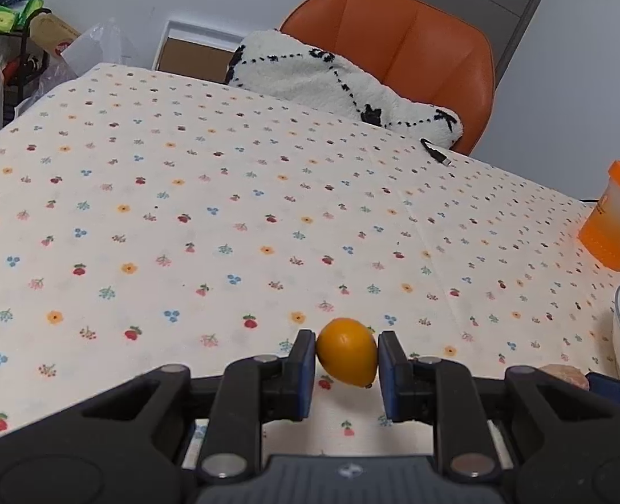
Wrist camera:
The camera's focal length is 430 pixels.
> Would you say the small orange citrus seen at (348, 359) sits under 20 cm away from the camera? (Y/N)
Y
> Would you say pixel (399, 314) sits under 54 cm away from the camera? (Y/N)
Y
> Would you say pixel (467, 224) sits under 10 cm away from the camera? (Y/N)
N
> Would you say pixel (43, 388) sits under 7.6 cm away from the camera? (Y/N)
N
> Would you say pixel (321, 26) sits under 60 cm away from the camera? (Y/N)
N
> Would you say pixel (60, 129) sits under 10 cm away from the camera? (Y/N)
N
